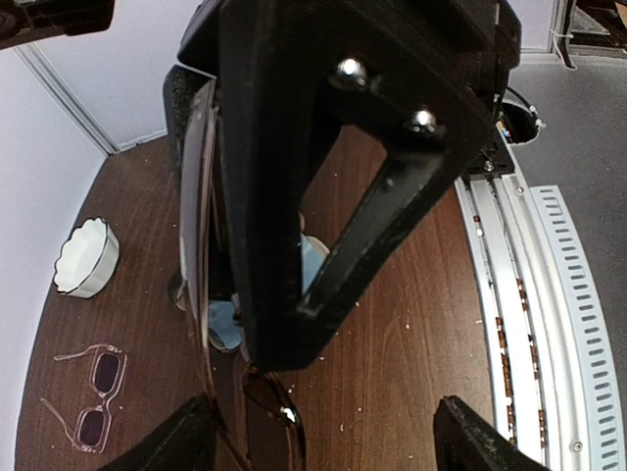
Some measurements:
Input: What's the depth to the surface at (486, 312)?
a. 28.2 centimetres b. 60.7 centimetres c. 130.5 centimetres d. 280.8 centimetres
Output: a
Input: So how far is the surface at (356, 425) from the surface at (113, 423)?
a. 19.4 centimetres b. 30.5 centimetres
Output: b
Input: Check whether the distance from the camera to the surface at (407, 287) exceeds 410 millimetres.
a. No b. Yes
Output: a
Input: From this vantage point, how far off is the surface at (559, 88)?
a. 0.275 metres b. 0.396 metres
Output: b
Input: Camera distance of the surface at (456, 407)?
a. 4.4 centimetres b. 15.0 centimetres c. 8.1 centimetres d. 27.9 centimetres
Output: c
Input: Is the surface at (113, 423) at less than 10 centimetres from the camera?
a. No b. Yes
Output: a
